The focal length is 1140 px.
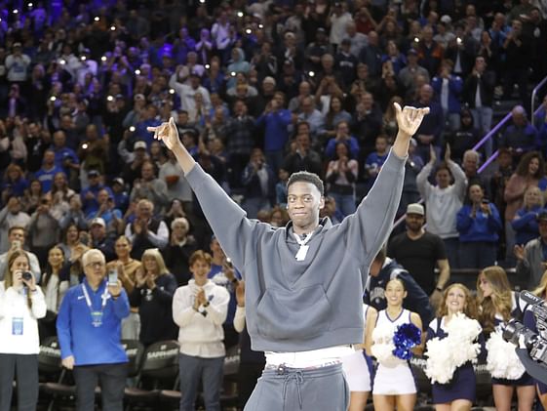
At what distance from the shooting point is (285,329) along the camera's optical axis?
515 cm

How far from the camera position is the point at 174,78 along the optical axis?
1949 centimetres

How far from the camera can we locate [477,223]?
537 inches

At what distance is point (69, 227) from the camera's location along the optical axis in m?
14.9

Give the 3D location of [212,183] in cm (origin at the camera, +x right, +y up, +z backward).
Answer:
(-30, 11, -561)

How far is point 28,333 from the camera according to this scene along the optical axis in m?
11.7

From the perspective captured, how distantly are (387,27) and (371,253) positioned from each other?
13855mm

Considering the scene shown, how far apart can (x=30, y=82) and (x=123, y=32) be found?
2192mm

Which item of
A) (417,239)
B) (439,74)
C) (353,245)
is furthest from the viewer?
(439,74)

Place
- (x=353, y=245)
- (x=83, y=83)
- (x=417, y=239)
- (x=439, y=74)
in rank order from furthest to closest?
(x=83, y=83), (x=439, y=74), (x=417, y=239), (x=353, y=245)

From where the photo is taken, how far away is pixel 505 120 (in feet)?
53.6

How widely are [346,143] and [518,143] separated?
92.8 inches

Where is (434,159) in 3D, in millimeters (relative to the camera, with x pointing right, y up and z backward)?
(2093, 596, -14794)

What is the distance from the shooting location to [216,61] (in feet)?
63.1

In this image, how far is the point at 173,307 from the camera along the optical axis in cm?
1212

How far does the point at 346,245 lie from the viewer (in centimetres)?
532

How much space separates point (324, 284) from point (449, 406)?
537 cm

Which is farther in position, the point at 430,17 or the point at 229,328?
the point at 430,17

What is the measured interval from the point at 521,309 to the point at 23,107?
12.5m

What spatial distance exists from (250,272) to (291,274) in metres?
0.22

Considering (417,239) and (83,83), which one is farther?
(83,83)

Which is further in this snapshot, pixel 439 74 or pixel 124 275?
pixel 439 74

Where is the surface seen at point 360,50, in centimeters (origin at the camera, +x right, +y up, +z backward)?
(141, 253, -1856)
